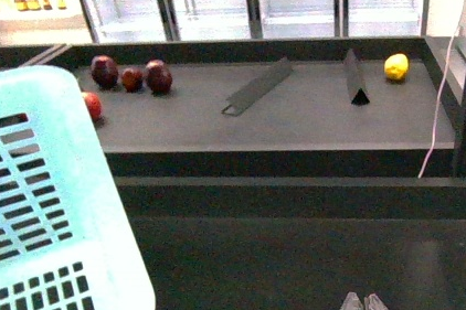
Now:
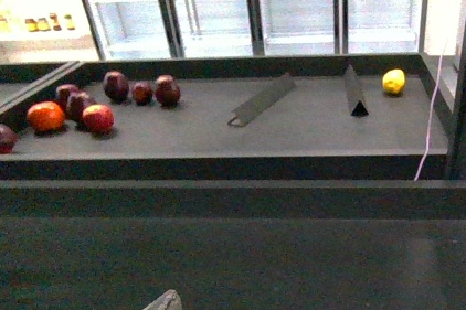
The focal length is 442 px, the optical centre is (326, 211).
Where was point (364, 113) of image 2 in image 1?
[366, 101]
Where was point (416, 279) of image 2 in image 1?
[421, 287]
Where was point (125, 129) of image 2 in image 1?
[113, 118]
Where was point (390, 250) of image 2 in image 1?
[392, 254]
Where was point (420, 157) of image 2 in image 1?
[425, 151]
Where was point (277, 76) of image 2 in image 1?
[274, 61]
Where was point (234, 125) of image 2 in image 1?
[229, 114]
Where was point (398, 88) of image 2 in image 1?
[400, 74]
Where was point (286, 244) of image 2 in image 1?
[281, 246]
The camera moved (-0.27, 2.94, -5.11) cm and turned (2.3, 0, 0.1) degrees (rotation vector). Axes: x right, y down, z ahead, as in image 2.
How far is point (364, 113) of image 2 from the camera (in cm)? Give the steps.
Same point in image 1: (366, 101)
Lens distortion: small
Without the rotation = (366, 101) rotated by (-2.3, 0, -0.1) degrees = (365, 120)
Disparity in y = 120 - 113 = 7 px, too small to triangulate
Depth ≈ 119.2 cm
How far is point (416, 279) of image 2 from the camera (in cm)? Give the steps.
Same point in image 1: (421, 287)
Lens distortion: small
Without the rotation = (421, 287) rotated by (-2.3, 0, -0.1) degrees = (422, 305)
Disparity in y = 305 - 279 = 26 px
Pixels from centre = 305 - 211 = 94 px
Depth = (focal length · move down - pixels from centre · move ahead) / disparity = (442 · 2.94 - 94 · (-5.11)) / 26 = (1299.48 - (-480.34)) / 26 = 1779.82 / 26 = 68.5 cm
